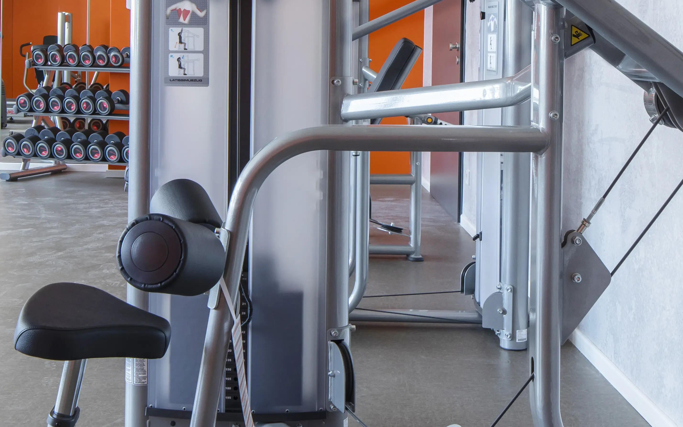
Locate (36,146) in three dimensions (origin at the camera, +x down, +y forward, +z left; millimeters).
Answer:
(-485, 8086, 2197)

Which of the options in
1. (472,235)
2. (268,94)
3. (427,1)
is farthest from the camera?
(472,235)

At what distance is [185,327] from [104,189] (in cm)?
544

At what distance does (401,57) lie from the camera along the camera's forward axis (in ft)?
12.7

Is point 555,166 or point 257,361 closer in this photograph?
point 555,166

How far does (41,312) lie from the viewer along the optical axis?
5.86 feet

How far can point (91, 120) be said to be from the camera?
8366 millimetres

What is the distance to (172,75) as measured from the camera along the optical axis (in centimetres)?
274

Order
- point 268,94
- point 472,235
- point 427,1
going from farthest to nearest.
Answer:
point 472,235 → point 427,1 → point 268,94

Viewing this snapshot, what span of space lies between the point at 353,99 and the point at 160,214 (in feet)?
2.62

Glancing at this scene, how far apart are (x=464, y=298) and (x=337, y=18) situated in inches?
86.3

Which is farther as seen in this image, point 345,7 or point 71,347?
point 345,7

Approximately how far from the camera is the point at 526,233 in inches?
151

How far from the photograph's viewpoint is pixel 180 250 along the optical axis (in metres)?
1.72

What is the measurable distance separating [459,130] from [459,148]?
30 mm

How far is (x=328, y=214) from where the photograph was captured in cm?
279

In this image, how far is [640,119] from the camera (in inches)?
124

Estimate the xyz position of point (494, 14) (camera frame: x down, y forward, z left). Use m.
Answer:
(-0.78, 4.49, -0.59)

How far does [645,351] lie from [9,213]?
4.54 metres

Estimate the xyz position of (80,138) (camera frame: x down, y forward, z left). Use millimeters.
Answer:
(-536, 8041, 1865)

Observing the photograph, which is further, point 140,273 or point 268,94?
point 268,94

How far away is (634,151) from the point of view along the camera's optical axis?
1.98 m

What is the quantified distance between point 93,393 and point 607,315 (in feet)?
5.18
